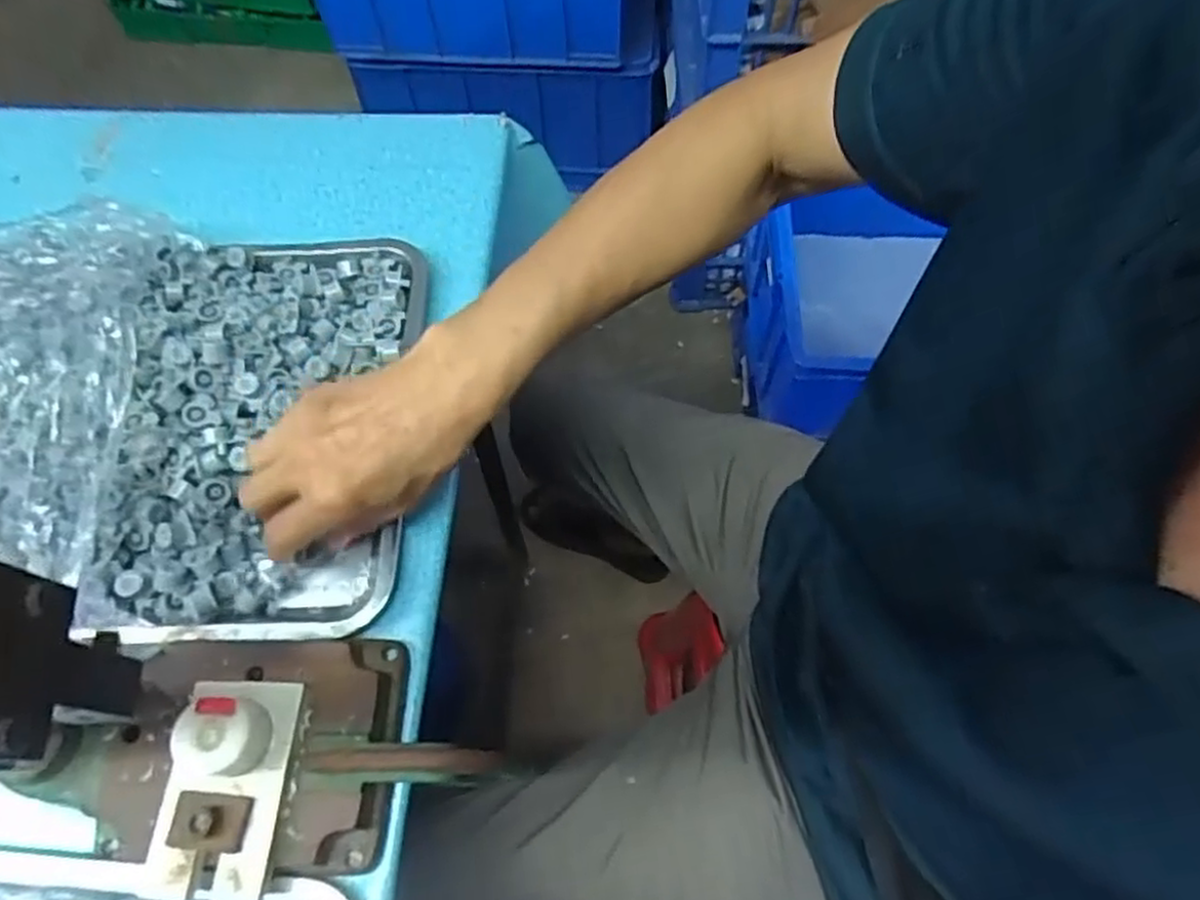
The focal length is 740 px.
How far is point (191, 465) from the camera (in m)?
0.452
